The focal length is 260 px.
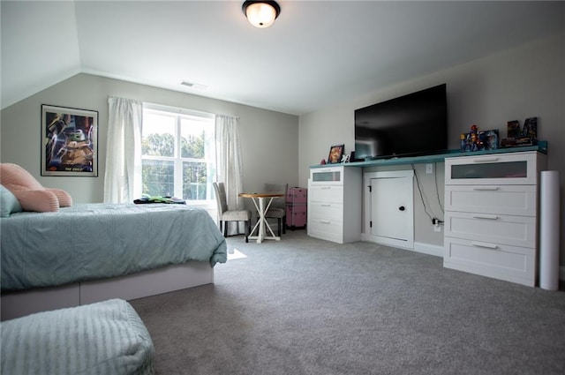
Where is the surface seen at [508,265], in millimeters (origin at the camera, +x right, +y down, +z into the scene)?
(2095, 721, 2383)

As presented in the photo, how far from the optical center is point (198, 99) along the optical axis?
446 cm

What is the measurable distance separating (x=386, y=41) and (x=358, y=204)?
2380mm

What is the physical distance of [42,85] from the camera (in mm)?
3123

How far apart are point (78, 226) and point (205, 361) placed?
123cm

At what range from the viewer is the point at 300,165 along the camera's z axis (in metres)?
5.66

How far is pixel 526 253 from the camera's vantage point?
7.49 feet

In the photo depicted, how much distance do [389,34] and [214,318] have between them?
9.76 feet

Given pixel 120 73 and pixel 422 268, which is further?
pixel 120 73

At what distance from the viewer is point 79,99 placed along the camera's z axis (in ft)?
11.5

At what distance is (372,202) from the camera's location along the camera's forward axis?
417 centimetres

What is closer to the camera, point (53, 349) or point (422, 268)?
point (53, 349)

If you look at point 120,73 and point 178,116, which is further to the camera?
point 178,116

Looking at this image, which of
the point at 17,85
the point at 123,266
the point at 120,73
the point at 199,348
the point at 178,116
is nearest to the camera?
the point at 199,348

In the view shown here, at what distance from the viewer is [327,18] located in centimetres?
234

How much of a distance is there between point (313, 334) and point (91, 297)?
61.0 inches

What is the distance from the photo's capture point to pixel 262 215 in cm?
414

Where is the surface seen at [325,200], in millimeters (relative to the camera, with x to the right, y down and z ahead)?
(716, 222, 4293)

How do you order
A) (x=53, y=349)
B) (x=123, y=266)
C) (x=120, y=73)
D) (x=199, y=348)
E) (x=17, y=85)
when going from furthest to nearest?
(x=120, y=73) > (x=17, y=85) > (x=123, y=266) > (x=199, y=348) > (x=53, y=349)

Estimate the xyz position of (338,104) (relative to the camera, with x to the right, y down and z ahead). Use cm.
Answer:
(105, -155, 479)

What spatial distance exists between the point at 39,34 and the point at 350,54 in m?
3.03

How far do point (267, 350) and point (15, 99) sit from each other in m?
3.96

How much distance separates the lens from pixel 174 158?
433cm
